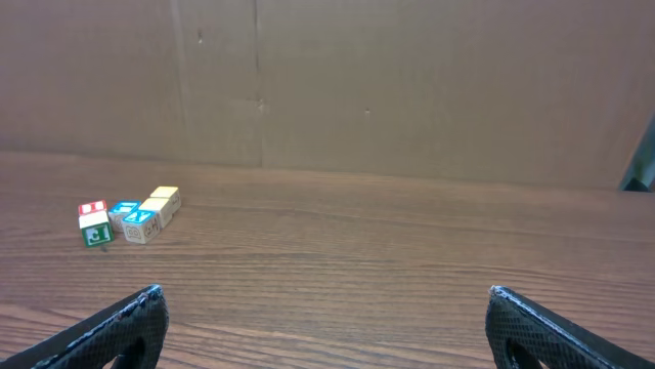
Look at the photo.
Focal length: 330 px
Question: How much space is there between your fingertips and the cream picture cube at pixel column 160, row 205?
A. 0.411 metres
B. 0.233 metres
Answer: A.

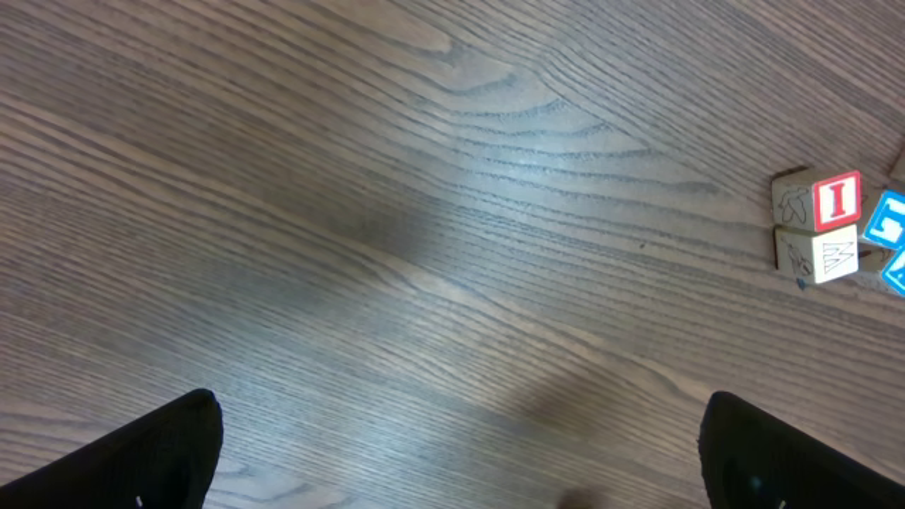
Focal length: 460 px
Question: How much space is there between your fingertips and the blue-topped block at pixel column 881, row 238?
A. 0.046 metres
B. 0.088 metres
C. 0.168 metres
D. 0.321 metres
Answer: D.

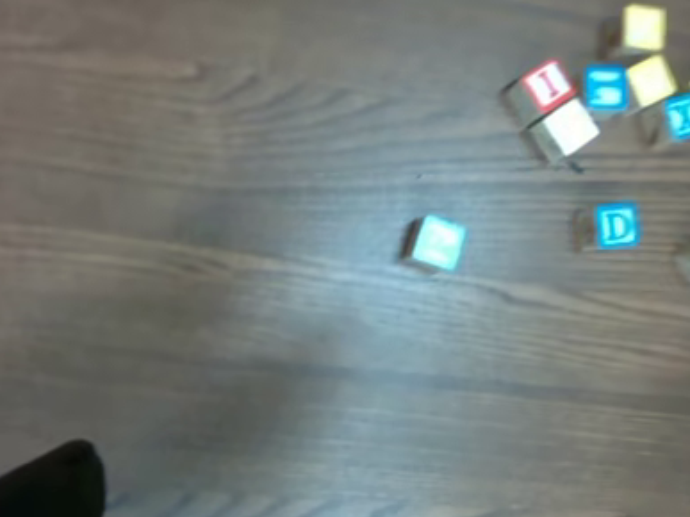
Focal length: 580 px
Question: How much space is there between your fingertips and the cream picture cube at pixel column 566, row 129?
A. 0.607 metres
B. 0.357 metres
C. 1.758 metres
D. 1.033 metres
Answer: B.

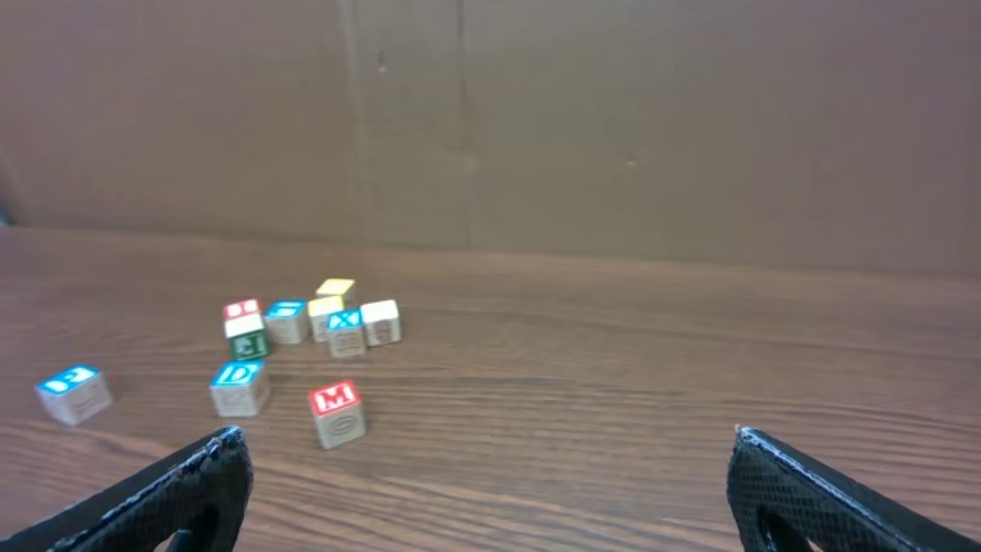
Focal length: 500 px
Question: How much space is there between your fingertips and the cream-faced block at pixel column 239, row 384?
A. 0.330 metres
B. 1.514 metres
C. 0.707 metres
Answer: A.

